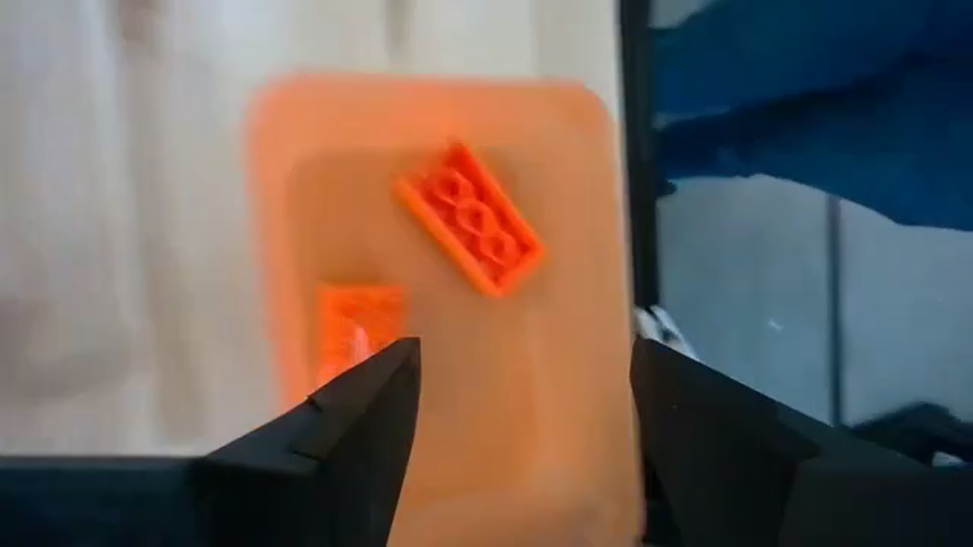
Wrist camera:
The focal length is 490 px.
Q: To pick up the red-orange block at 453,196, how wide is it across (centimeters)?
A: 3.4 centimeters
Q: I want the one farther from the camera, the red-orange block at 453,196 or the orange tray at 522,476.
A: The more distant is the orange tray.
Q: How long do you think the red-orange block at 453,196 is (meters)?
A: Roughly 0.063 meters.
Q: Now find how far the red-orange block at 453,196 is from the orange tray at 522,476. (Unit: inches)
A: Best guess: 5.5 inches.
